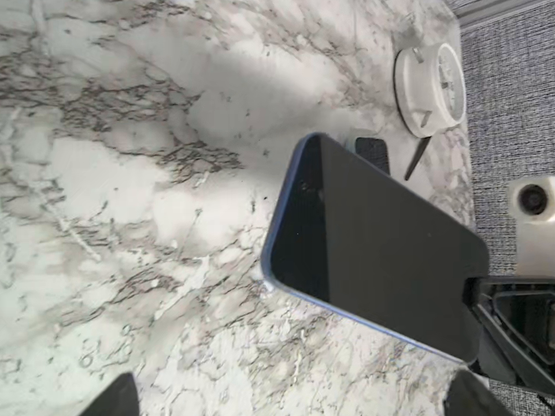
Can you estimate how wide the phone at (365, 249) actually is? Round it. Roughly 7 centimetres.
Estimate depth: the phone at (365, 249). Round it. Roughly 18 centimetres.
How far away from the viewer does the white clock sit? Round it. Roughly 47 centimetres.
